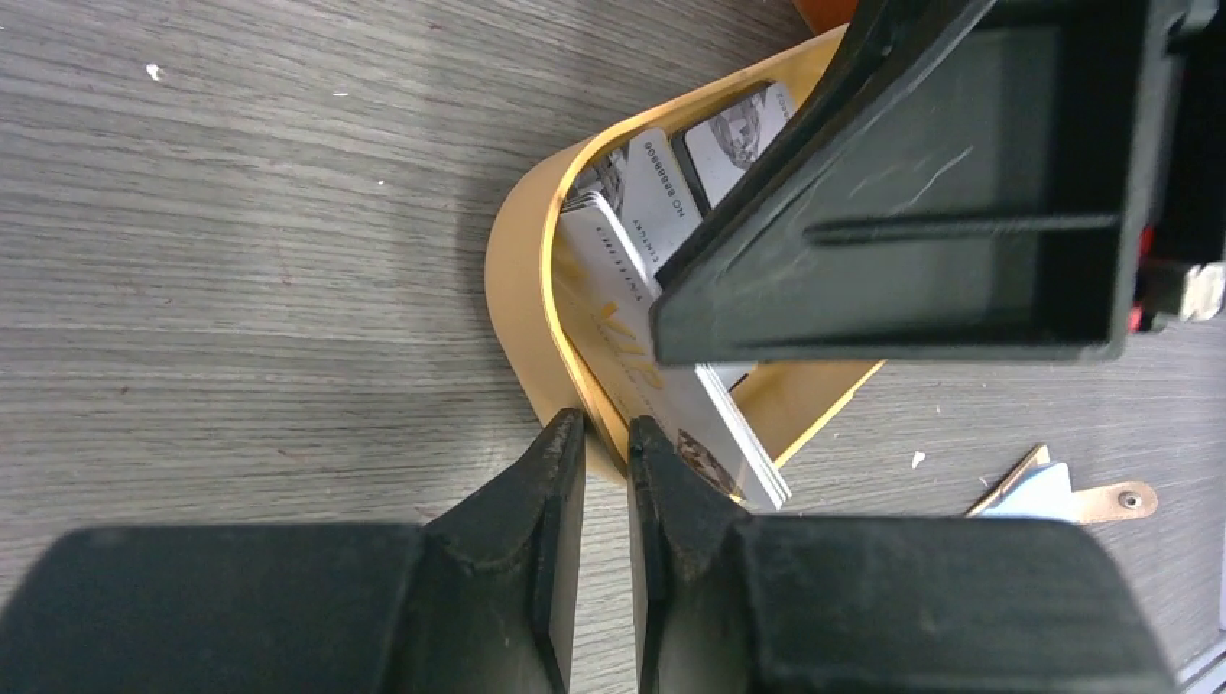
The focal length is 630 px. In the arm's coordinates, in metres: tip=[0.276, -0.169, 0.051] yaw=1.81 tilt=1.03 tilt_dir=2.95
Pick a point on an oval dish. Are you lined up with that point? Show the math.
Oval dish: pixel (518, 275)
Going straight down, the gripper lands at: (602, 425)
Gap right in the image ≈ -0.023 m
Gap up in the image ≈ 0.034 m
Image right, in the arm's axes = (cos(yaw), sin(yaw)) = (cos(1.81), sin(1.81)) = (-0.237, 0.972)
Image up, in the arm's axes = (-sin(yaw), cos(yaw)) = (-0.972, -0.237)
Move = gap right × image right + gap up × image up = -0.023 × (-0.237, 0.972) + 0.034 × (-0.972, -0.237) = (-0.028, -0.030) m
Target = tip + move = (0.276, -0.169) + (-0.028, -0.030) = (0.248, -0.199) m
Distance to move = √((-0.028)² + (-0.030)²) = 0.041 m
Lined up (within 0.02 m)? 0.041 ≥ 0.02, so no
